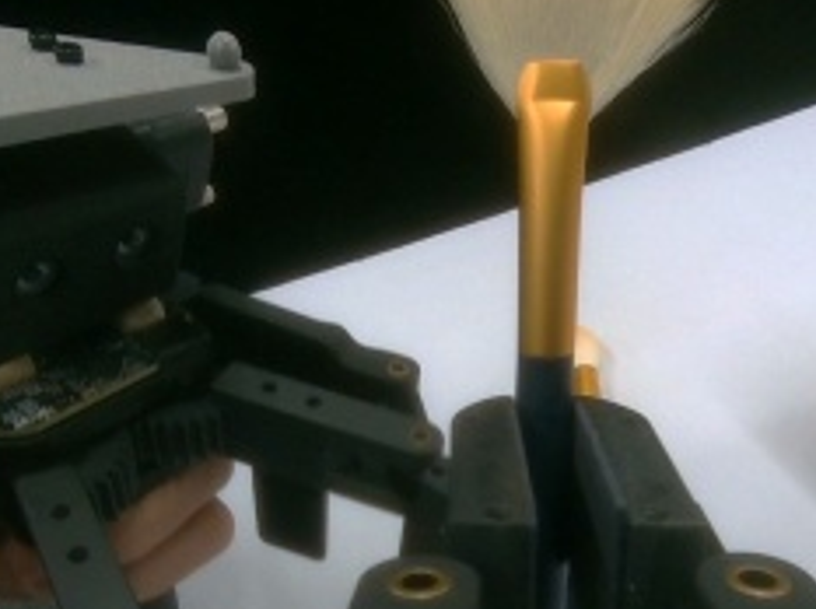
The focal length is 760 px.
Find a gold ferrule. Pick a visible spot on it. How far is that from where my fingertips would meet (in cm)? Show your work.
Where the fingertips would meet: at (531, 453), depth ≈ 11.2 cm
Gold ferrule: at (551, 82), depth ≈ 8.2 cm
Ahead = object depth − fingertip depth = 8.2 − 11.2 = -3.0 cm
Right of the fingertips ≈ 0.0 cm
Down from the fingertips ≈ -4.2 cm
Straight-line distance = √(ahead² + right² + down²) = √((-3.0)² + 0.0² + (-4.2)²) = 5.2 cm
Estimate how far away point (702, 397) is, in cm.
32.2
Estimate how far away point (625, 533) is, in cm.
7.2
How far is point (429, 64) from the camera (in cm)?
47.9
